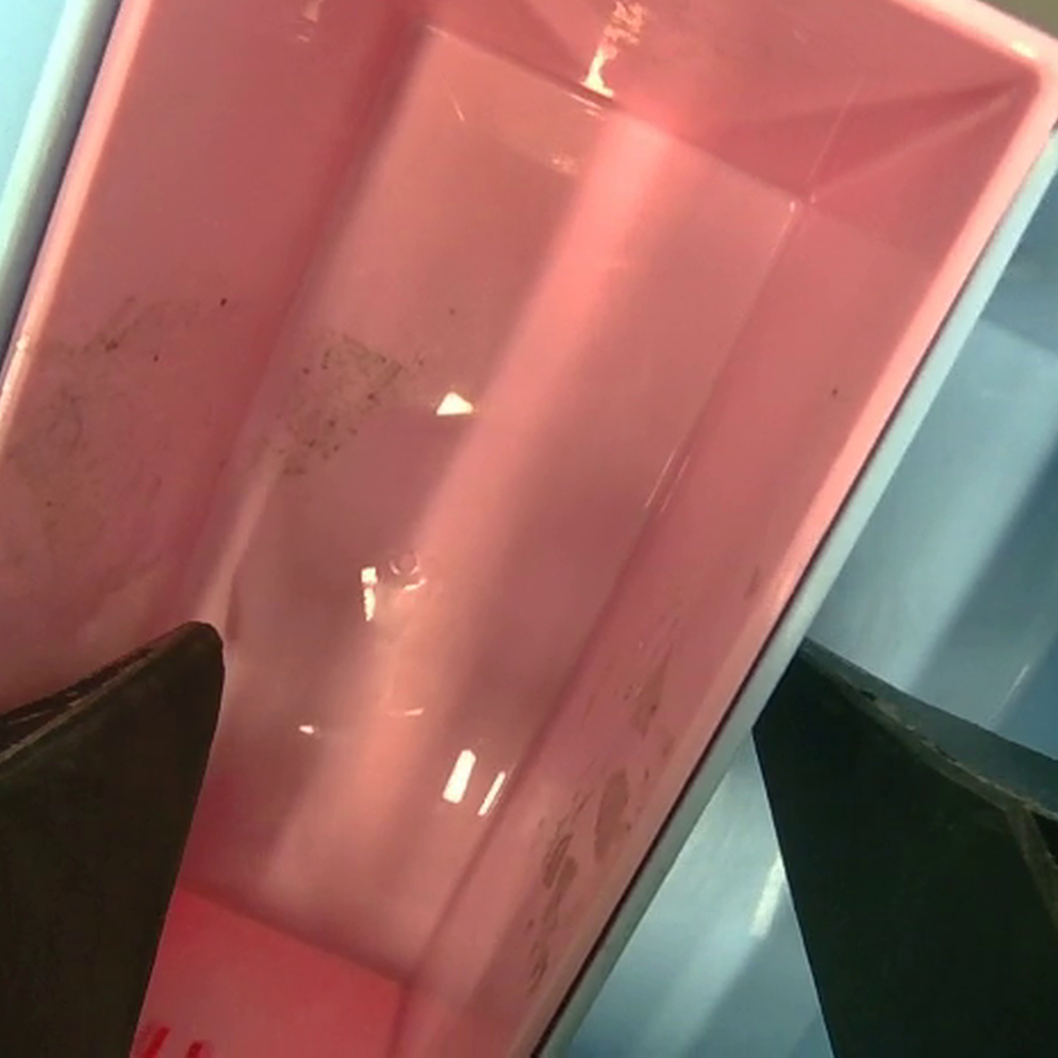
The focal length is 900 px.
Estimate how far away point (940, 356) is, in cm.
8.9
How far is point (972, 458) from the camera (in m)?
0.144
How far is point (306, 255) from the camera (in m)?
0.147
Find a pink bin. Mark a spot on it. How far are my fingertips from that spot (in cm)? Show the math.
Where the fingertips would meet: pixel (480, 640), depth ≈ 14.9 cm
Pink bin: pixel (346, 422), depth ≈ 15.4 cm
Ahead = object depth − fingertip depth = 15.4 − 14.9 = 0.5 cm
Right of the fingertips ≈ -2.3 cm
Down from the fingertips ≈ -3.7 cm
Total distance = √(ahead² + right² + down²) = √(0.5² + (-2.3)² + (-3.7)²) = 4.4 cm
